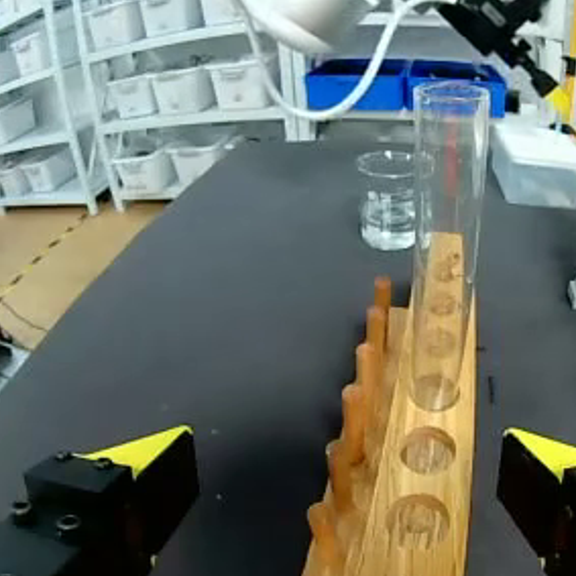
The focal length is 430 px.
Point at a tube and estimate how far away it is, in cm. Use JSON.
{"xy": [448, 108], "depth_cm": 10.2}
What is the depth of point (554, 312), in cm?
33.7
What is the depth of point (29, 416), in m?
0.260
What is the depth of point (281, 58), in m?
1.653
